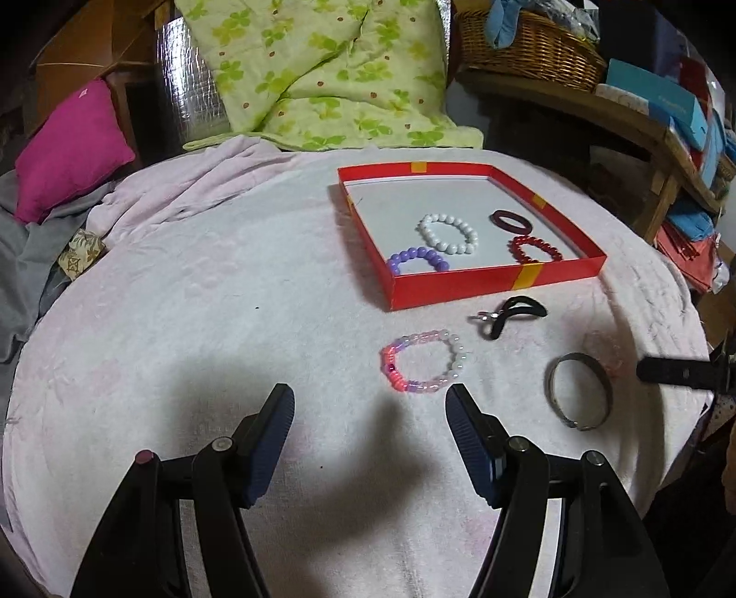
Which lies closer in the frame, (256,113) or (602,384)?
(602,384)

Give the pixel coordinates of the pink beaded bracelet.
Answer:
[425,361]

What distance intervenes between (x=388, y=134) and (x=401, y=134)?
0.04m

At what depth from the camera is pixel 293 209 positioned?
34.1cm

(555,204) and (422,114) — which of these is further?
(422,114)

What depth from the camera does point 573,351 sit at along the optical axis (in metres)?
0.18

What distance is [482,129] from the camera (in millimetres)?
929

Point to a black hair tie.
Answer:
[514, 313]

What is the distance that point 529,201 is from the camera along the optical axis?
13.42 inches

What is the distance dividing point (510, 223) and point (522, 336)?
0.18m

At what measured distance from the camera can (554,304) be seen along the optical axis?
0.22 m

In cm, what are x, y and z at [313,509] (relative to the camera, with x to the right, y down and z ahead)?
(-2.9, 10.3, 12.2)

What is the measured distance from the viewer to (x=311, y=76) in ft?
1.98

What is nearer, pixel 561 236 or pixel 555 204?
pixel 561 236

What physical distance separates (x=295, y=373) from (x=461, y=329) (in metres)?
0.12

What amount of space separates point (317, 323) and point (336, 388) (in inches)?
2.27

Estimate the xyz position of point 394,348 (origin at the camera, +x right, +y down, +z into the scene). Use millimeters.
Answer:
(18, 22, 189)

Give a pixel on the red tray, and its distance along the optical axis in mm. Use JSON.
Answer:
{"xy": [496, 283], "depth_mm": 214}

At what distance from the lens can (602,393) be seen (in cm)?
15.4

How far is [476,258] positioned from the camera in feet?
0.83
